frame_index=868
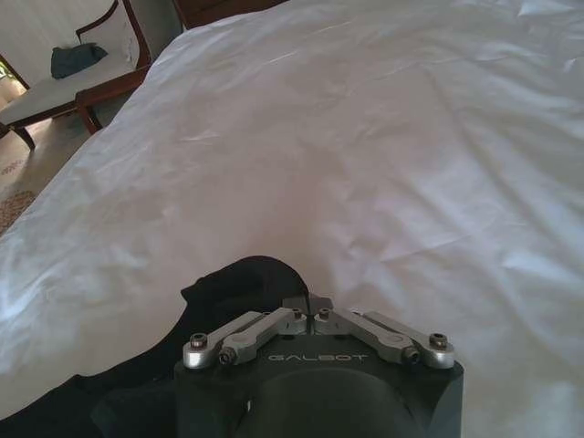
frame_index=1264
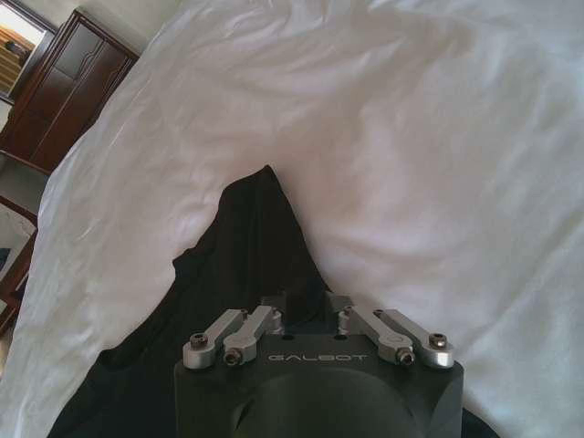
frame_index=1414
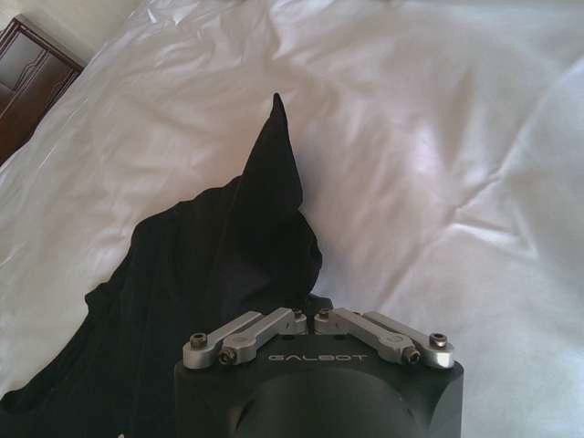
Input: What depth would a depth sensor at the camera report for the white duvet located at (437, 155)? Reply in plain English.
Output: About 8.3 inches.
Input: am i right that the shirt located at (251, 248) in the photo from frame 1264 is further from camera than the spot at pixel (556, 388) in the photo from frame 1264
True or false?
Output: True
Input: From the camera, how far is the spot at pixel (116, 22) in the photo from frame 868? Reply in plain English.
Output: It's roughly 114.7 inches from the lens.
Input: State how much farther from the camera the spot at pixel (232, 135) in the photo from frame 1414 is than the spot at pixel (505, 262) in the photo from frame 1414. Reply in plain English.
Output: 8.5 inches, approximately.
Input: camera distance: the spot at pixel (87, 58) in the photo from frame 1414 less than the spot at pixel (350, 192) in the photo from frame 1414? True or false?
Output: False
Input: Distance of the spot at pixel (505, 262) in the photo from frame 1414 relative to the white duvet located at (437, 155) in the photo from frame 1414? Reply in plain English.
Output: The distance is about 2.8 inches.
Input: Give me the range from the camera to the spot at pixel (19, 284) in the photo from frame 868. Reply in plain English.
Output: The depth is 20.2 inches.
